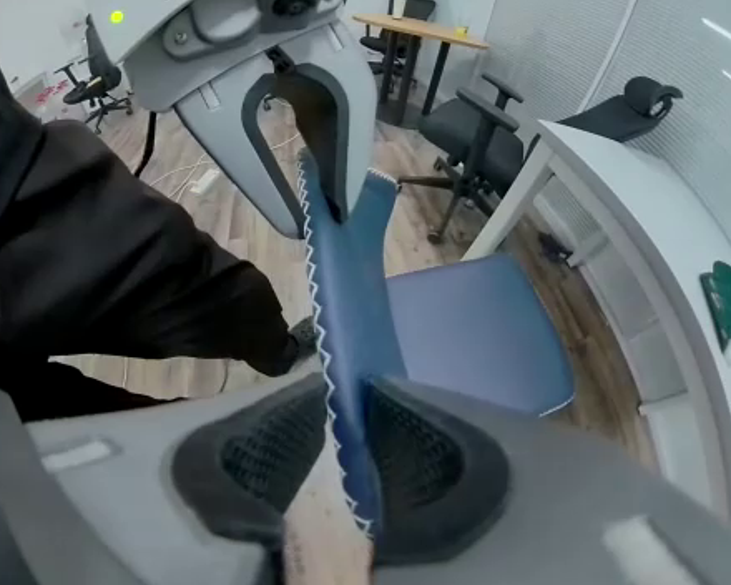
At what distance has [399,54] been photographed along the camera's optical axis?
6.026 feet

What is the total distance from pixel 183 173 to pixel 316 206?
162.9 cm

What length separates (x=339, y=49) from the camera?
90 mm

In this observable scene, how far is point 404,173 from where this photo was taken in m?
1.44

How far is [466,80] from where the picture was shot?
1.68 meters

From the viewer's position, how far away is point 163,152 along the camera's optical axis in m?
1.25

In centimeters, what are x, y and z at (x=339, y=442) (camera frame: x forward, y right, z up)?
(11.0, -1.1, -7.1)

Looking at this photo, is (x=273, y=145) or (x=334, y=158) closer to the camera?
(x=334, y=158)

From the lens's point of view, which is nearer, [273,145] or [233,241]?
[233,241]

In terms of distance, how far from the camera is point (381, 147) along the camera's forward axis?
1.55m

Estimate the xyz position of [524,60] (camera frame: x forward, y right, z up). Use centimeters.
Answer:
(111.4, 113.4, 152.3)

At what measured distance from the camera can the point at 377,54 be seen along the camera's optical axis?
2.10m

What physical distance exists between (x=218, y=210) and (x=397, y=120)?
1526mm

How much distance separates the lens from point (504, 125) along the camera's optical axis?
0.65m

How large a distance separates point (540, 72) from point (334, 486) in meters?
2.38

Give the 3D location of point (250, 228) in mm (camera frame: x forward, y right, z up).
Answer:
(1088, -551, 295)

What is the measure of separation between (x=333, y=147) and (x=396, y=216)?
1183 mm

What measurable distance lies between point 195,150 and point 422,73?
2.48m

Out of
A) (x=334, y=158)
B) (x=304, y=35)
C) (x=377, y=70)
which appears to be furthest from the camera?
(x=377, y=70)

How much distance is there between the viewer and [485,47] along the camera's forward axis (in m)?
1.07

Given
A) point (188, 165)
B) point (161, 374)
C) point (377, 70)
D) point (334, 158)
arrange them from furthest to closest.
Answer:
point (377, 70) > point (188, 165) > point (161, 374) > point (334, 158)

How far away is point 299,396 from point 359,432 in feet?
0.11
